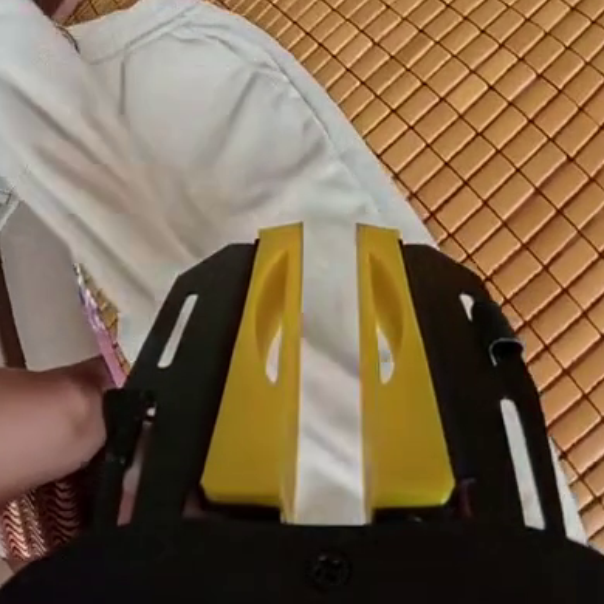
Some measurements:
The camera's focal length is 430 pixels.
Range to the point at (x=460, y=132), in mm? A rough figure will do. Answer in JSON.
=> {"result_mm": 338}
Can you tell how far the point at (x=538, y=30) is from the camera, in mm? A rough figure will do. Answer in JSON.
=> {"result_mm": 306}
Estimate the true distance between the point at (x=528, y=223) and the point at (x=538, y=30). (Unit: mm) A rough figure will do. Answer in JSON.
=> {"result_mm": 188}
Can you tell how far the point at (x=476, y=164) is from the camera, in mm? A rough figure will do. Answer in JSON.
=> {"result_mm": 331}
